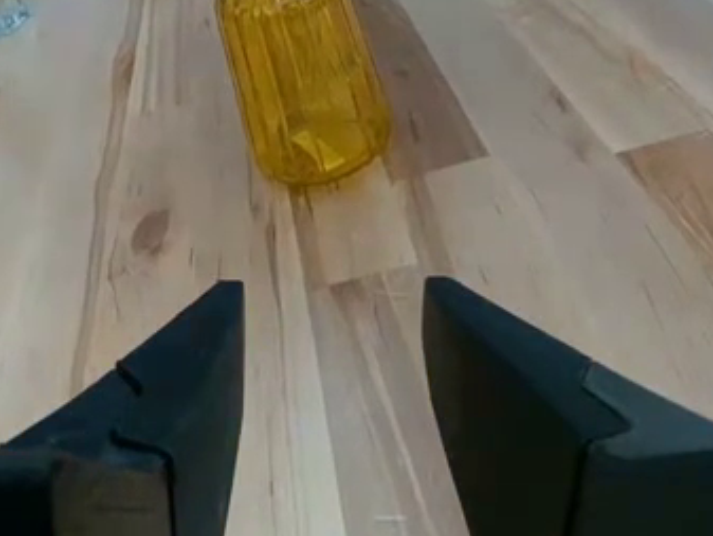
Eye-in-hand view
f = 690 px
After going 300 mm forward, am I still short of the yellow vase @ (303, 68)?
no
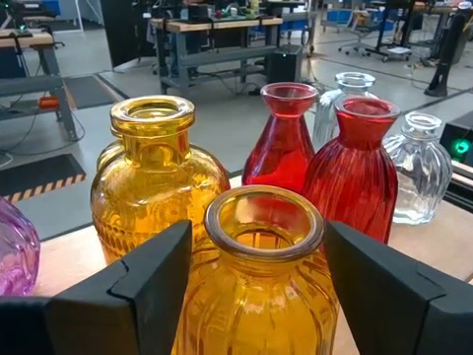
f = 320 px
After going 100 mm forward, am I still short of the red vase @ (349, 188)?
no
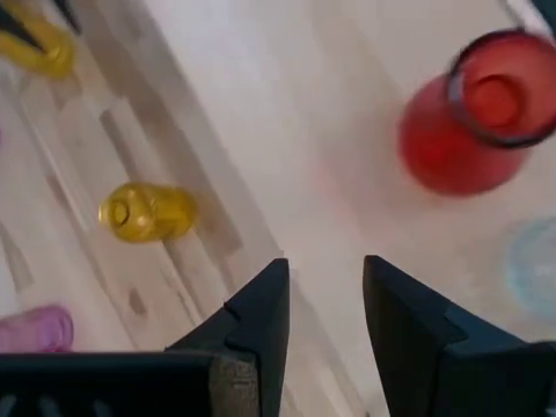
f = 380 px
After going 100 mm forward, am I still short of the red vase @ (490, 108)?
no
